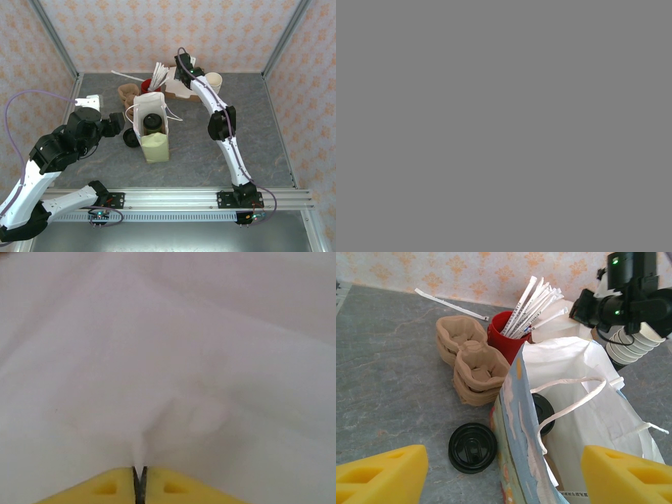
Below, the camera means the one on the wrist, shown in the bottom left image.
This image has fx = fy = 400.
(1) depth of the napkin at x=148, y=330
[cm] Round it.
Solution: 16 cm
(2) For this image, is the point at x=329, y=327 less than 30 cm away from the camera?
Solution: yes
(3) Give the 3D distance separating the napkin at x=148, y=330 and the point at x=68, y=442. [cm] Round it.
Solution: 5 cm
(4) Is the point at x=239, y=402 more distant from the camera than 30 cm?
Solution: no
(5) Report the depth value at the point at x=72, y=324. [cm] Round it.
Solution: 17 cm
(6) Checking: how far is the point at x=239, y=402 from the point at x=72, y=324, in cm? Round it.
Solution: 8 cm
